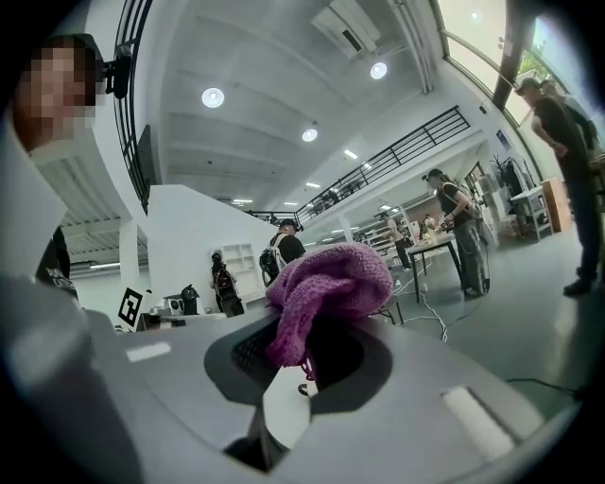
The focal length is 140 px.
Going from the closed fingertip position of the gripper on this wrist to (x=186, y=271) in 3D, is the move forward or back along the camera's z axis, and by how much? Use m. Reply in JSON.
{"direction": "forward", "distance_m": 2.179}

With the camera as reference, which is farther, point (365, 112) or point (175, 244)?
point (365, 112)

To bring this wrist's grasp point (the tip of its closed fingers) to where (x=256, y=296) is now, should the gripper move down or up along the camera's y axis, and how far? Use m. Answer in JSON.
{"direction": "down", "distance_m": 1.256}

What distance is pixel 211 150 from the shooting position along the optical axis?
13.086 feet

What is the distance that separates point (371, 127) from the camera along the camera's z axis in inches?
150.13

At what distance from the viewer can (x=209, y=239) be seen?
2.892m

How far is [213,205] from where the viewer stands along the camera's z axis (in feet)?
10.885

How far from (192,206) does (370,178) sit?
16.857ft

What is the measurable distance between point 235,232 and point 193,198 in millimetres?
1394

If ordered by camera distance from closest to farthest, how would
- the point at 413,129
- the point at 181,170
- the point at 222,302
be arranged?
the point at 222,302
the point at 413,129
the point at 181,170

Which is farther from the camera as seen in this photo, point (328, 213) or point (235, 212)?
point (328, 213)

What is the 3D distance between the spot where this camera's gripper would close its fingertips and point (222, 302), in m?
2.519

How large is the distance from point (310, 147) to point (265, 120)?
1837 millimetres

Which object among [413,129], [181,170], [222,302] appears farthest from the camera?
[181,170]

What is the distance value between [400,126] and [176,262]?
6801 millimetres

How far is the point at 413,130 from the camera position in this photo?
2993mm

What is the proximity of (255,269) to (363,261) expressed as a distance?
356.9cm

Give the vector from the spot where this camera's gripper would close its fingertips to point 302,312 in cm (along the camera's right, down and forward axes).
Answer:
(0.7, -1.1, -3.2)

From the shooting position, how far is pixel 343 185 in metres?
5.199

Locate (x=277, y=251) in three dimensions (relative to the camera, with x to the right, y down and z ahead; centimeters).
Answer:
(-25.5, 15.0, 150.6)

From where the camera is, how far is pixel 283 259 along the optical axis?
4.785 feet

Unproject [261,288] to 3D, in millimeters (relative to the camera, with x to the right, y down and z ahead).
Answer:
(-941, 1202, 3196)

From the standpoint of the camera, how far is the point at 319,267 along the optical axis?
81 millimetres

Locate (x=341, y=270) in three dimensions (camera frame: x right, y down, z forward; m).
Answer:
(0.023, 0.019, 0.080)

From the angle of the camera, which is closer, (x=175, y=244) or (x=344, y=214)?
(x=175, y=244)

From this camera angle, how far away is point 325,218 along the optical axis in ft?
18.484

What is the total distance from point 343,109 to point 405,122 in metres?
1.970
